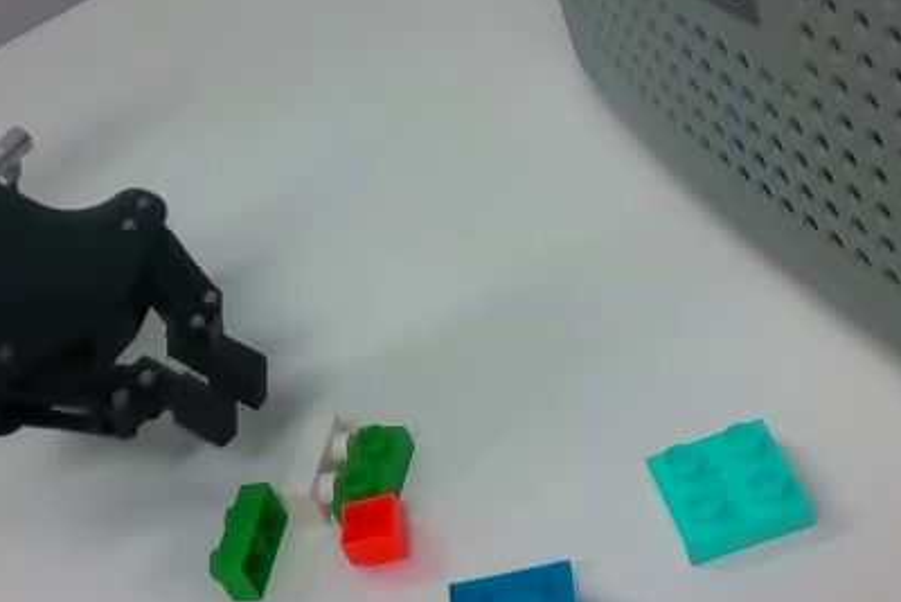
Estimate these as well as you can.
Measured across, the red block @ x=375, y=530 comes to 0.018 meters.
Measured across, the teal block @ x=730, y=490 comes to 0.032 meters.
The red block @ x=375, y=530 lies at roughly 0.377 meters from the camera.
